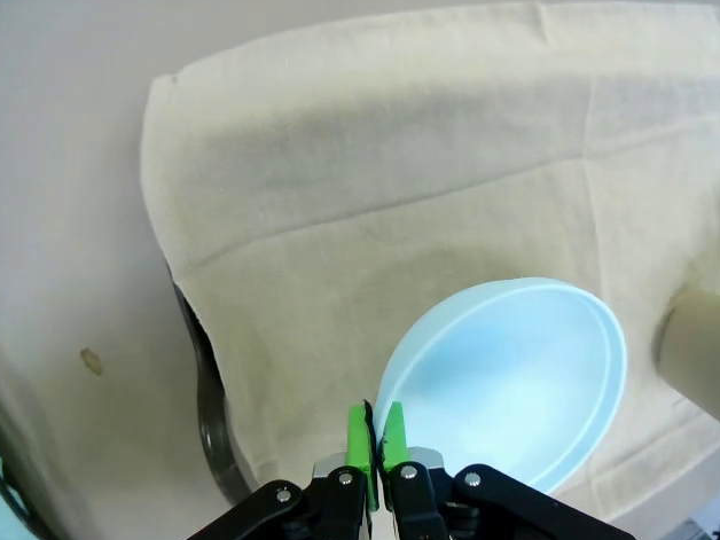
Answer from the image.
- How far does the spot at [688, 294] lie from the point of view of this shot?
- 20.9 cm.
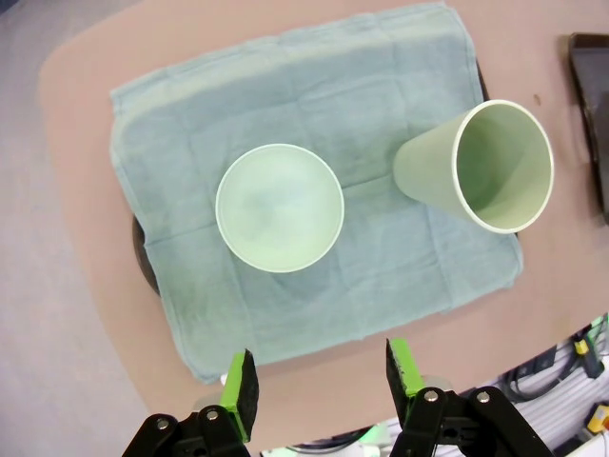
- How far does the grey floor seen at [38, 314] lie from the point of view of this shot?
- 125.8 cm.
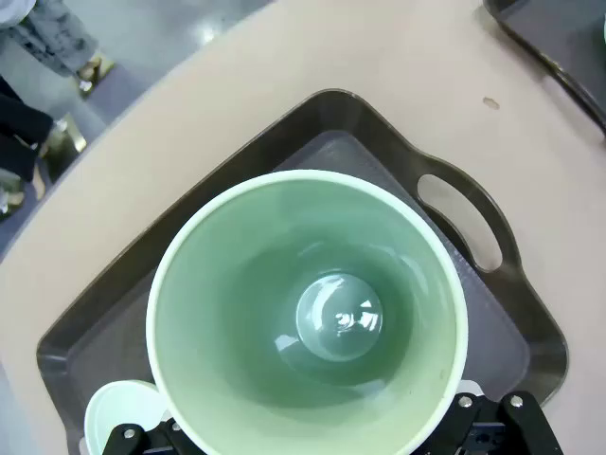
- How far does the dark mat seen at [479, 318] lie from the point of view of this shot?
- 21.9 cm.
